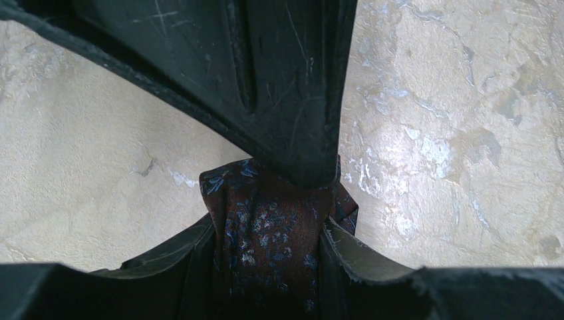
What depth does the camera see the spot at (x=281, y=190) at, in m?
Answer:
0.105 m.
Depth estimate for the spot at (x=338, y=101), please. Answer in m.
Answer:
0.080 m.
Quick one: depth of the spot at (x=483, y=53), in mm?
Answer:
177 mm.
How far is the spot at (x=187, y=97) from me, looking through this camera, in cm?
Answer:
7.4 cm.
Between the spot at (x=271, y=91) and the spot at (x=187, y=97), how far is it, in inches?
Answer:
0.9 in.
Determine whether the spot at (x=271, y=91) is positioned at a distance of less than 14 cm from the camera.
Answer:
Yes.
